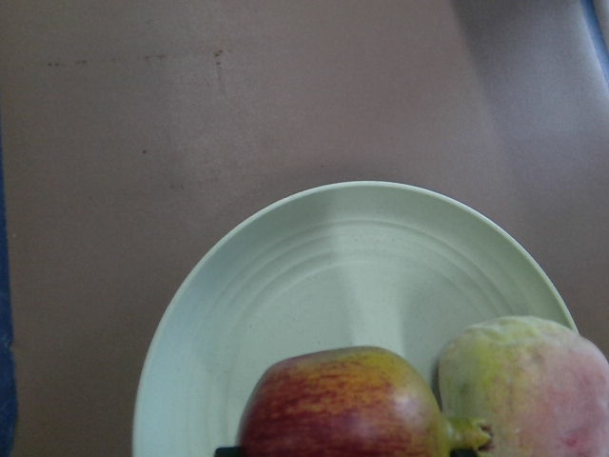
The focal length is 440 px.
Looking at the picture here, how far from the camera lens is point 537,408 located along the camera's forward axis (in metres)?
0.177

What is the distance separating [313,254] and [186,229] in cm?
7.0

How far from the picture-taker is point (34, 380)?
210mm

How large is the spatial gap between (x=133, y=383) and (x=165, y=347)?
36mm

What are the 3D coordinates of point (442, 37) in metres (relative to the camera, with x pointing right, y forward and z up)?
(0.092, 0.297, 0.128)

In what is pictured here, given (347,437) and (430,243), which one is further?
(430,243)

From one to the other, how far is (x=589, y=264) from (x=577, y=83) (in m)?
0.129

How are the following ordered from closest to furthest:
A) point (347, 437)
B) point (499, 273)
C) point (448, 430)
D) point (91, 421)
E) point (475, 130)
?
point (347, 437) → point (448, 430) → point (91, 421) → point (499, 273) → point (475, 130)

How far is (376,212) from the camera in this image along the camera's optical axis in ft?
0.794

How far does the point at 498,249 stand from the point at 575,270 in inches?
2.89

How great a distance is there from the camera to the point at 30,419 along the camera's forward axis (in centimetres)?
20.6

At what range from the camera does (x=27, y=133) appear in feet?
0.767

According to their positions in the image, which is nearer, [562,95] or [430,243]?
[430,243]

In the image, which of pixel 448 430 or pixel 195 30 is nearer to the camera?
pixel 448 430

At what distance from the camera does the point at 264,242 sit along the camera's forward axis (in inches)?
8.82

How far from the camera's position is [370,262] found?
0.807 ft

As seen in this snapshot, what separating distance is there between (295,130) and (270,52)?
5.3 centimetres

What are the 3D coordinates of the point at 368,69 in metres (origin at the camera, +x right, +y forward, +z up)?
(0.040, 0.281, 0.100)

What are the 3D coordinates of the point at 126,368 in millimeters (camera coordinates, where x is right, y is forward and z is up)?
(-89, 218, -70)

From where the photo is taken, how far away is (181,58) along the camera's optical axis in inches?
10.21

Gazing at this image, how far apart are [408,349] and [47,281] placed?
191 mm

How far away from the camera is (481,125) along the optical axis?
28.8 cm

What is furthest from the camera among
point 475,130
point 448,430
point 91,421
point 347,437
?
point 475,130
